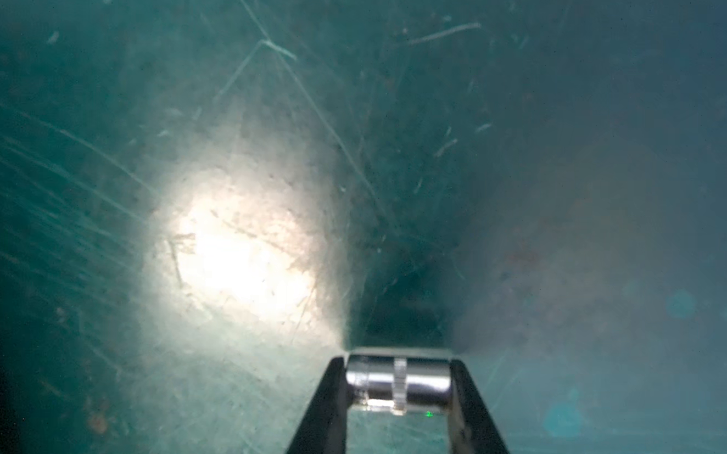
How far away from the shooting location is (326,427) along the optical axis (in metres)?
0.08

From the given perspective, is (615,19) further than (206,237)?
No

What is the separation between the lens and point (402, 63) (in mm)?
77

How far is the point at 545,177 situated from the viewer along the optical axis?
8.5 centimetres

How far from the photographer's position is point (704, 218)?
88 millimetres

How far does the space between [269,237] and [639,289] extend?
0.318ft

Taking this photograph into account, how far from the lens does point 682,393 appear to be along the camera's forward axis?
0.11 metres

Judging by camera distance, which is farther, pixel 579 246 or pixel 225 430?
pixel 225 430

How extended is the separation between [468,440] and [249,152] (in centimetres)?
7.2

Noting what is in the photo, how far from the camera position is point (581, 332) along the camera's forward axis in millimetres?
102

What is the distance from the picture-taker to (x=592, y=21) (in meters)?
0.07

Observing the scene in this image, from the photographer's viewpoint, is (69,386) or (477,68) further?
(69,386)

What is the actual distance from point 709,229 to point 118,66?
0.473 ft

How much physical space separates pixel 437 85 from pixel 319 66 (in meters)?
0.03

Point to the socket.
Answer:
(400, 385)

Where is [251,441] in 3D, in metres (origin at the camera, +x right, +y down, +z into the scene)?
(-0.034, 0.061, 0.124)

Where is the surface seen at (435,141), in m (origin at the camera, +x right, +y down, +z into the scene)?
(0.017, -0.019, 0.083)

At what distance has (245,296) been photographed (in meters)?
0.10
